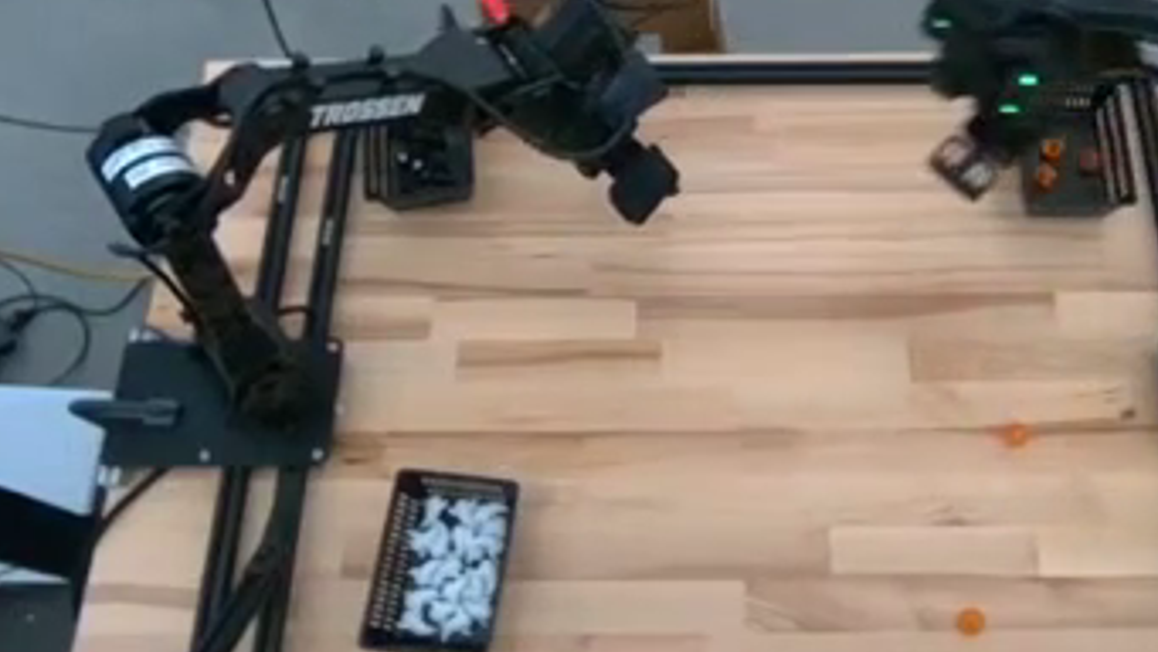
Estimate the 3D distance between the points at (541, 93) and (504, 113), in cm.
3.5
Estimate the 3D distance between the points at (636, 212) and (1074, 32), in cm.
38.7
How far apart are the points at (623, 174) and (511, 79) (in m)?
0.149
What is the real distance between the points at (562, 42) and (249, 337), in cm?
35.3
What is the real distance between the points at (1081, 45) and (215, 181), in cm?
59.8
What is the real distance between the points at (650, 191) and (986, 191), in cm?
28.9
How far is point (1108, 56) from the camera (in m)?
0.778
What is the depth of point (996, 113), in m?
0.943
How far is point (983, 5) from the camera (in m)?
0.858
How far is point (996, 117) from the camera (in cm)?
94.6
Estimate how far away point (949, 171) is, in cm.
93.8
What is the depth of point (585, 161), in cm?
96.7
